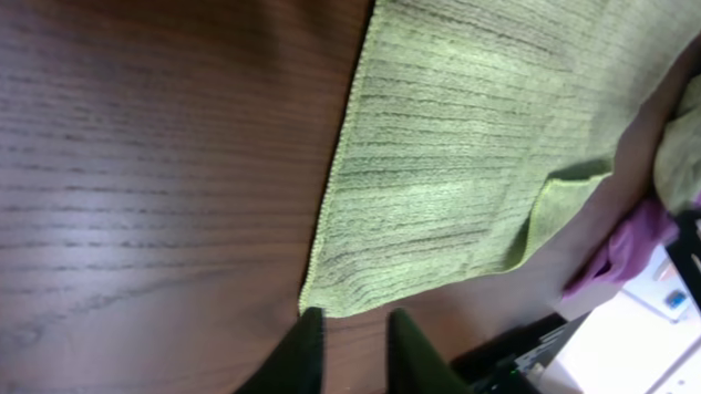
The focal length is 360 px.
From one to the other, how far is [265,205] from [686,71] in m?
0.417

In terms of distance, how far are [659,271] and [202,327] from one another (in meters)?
1.281

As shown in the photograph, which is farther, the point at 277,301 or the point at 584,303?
the point at 584,303

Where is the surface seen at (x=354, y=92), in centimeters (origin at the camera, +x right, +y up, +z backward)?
(0.2, 4.4, -15.1)

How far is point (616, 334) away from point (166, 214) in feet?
12.627

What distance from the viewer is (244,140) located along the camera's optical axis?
0.449 feet

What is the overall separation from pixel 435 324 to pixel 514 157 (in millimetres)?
176

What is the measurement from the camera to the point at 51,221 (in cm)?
11.6

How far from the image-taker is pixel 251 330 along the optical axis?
0.198 metres

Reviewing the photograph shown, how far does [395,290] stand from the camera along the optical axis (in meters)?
0.261

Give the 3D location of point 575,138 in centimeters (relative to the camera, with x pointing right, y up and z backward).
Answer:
(18.2, 4.7, -28.8)

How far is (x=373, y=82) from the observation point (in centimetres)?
15.4

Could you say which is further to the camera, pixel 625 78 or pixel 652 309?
pixel 652 309

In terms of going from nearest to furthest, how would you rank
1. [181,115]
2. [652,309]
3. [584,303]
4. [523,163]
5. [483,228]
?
[181,115], [523,163], [483,228], [584,303], [652,309]

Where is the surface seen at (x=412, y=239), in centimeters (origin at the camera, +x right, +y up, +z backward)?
(4.1, -2.8, -23.7)

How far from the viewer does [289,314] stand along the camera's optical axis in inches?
8.26

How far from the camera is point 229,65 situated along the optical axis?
0.120 m

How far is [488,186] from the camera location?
9.97 inches

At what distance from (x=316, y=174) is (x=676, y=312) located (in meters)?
3.768

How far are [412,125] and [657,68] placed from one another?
26.9 cm

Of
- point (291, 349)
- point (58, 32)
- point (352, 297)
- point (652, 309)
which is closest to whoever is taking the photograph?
point (291, 349)

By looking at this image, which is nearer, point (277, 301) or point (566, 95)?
point (277, 301)

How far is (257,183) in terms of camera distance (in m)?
0.150
